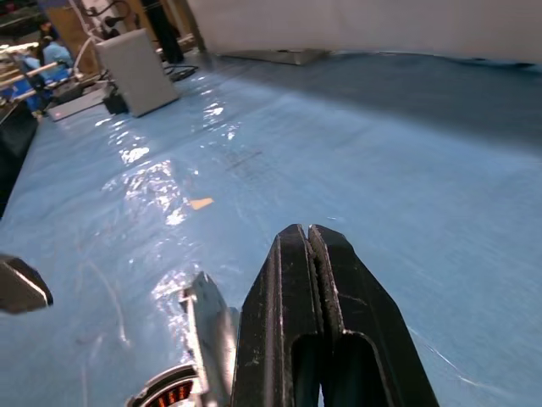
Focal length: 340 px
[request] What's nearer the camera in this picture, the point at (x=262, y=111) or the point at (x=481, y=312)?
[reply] the point at (x=481, y=312)
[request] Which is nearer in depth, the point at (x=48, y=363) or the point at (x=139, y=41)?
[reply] the point at (x=48, y=363)
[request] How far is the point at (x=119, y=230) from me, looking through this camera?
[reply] 16.2 in
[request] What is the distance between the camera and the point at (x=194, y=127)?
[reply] 25.2 in
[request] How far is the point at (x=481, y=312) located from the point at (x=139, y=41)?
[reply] 34.4 in
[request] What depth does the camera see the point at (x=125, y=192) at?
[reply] 19.3 in
